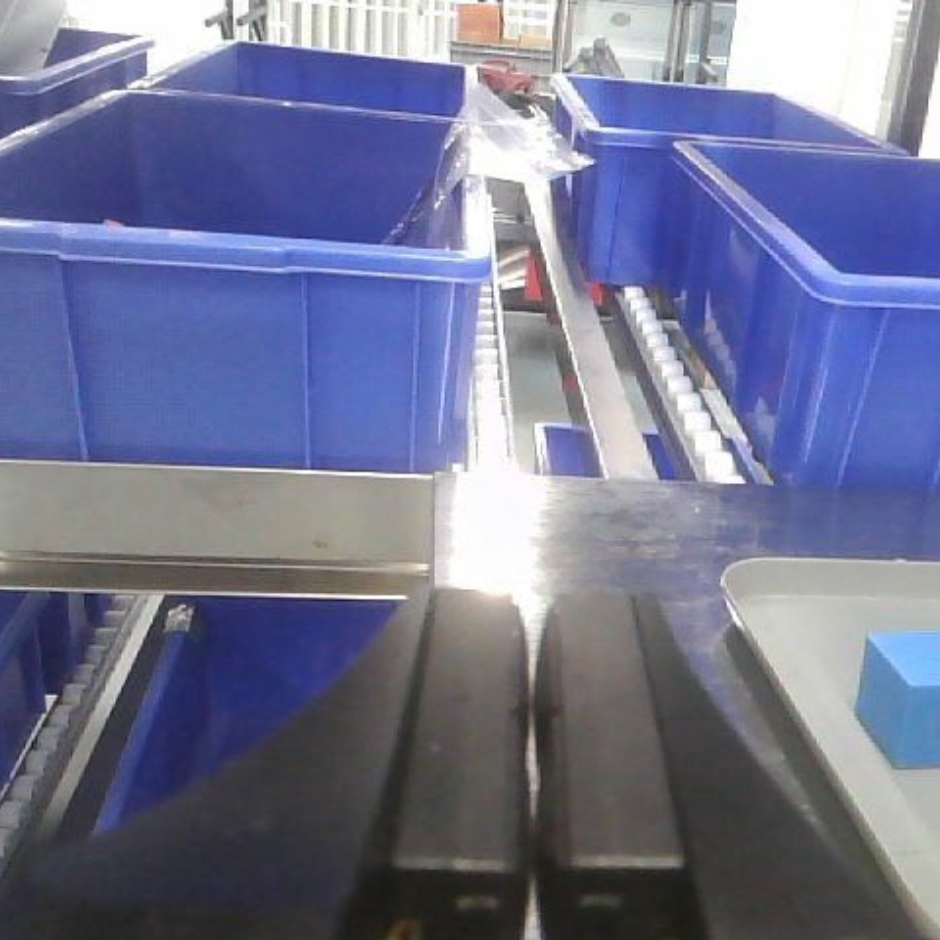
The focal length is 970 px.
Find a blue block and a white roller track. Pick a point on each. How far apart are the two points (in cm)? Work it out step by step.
Blue block: pixel (927, 696), depth: about 34.7 cm
White roller track: pixel (688, 404), depth: about 79.7 cm
Difference across the image: about 11.4 cm
Depth difference = 79.7 - 34.7 = 45.0 cm
Straight-line distance = sqrt(difference across the image^2 + depth difference^2) = sqrt(11.4^2 + 45.0^2) = 46.4 cm
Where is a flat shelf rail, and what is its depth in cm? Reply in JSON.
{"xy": [171, 527], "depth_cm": 62.5}
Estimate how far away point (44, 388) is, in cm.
58.9
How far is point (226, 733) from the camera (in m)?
1.186
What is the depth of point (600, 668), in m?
0.102
